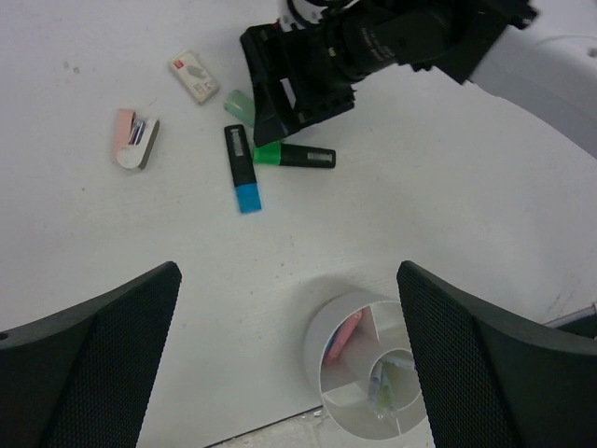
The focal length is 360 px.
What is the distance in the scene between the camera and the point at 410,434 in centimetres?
48.7

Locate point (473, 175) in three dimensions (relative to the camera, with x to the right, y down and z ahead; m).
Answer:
(0.246, -0.075, 0.526)

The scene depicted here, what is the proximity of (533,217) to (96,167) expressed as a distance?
60.3 centimetres

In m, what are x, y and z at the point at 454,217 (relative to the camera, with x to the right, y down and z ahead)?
(0.214, -0.014, 0.517)

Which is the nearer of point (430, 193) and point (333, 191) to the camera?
point (333, 191)

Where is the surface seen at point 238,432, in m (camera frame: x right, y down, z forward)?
(-0.080, 0.250, 0.438)

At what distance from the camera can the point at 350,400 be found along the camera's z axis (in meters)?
0.430

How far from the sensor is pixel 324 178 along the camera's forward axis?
470 millimetres

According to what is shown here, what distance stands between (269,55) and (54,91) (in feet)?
0.822

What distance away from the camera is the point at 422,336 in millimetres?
122

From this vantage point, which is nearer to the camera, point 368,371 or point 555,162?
point 368,371

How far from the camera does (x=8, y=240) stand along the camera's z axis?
1.256ft

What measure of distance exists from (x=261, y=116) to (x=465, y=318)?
0.336 meters

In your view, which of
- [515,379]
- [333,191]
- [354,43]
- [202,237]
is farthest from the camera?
[333,191]

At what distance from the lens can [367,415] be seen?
0.417 metres

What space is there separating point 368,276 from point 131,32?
16.27 inches

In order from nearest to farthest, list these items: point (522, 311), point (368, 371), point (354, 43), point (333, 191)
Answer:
point (354, 43) < point (368, 371) < point (333, 191) < point (522, 311)

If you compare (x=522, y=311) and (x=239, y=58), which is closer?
(x=239, y=58)

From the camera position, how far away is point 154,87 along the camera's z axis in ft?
1.381

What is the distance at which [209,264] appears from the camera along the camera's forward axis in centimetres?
43.3

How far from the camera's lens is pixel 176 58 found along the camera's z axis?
16.27 inches

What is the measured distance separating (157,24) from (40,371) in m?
0.456

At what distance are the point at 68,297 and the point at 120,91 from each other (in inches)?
9.34
